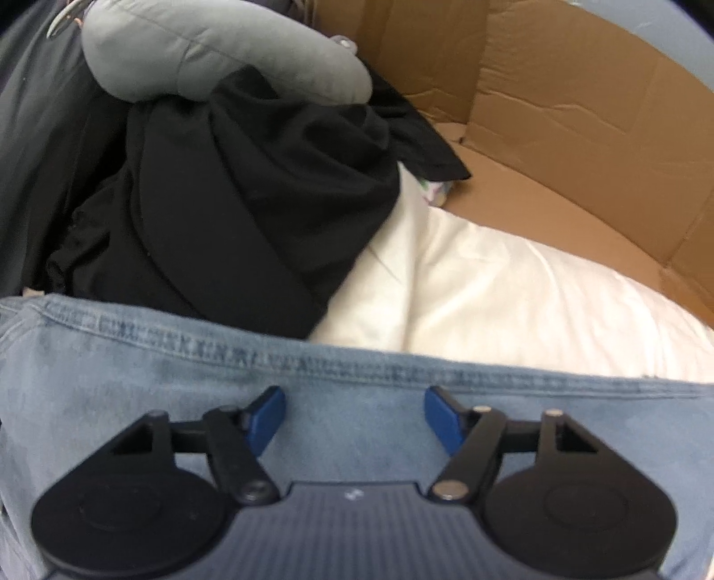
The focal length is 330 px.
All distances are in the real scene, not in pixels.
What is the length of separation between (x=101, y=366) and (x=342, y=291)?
5.91 inches

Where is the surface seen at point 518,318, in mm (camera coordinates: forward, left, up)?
(207, -112, -7)

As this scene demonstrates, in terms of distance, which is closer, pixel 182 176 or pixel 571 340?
pixel 182 176

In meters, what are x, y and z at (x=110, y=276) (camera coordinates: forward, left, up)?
(0.155, 0.146, 0.019)

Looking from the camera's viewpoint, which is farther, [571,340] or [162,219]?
[571,340]

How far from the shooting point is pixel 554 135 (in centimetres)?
28.3

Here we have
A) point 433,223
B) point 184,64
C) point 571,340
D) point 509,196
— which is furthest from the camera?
point 509,196

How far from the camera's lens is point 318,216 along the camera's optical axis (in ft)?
0.589

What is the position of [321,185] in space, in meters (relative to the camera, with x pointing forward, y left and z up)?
(0.177, 0.019, 0.070)

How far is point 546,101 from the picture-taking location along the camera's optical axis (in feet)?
0.860

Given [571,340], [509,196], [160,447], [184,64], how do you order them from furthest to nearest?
[509,196], [571,340], [184,64], [160,447]

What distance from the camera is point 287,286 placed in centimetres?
16.6

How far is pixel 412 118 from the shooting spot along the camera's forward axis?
1.039ft

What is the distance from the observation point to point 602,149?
25.3cm

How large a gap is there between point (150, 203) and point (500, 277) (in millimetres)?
236

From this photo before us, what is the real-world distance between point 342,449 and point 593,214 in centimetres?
38.2

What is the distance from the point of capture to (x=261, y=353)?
0.161m

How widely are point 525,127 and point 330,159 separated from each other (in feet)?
0.895

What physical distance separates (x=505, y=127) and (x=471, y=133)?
0.157ft

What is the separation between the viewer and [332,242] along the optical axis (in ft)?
0.595

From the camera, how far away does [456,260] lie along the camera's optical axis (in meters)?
0.230

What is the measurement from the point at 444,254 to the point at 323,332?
0.111 meters
